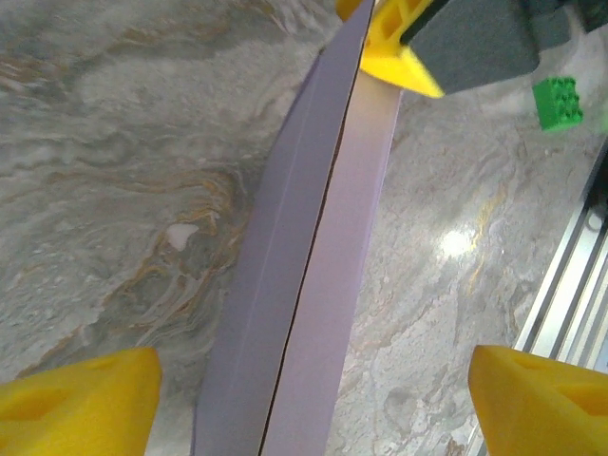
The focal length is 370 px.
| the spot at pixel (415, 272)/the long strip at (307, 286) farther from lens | the spot at pixel (415, 272) |
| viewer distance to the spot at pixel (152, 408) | 91 mm |
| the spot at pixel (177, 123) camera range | 278 mm |
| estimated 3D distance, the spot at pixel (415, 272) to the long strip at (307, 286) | 210 mm |
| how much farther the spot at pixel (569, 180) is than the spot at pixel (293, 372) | 247 mm |
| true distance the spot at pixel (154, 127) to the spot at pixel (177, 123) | 17 mm |
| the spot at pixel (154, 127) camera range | 273 mm |
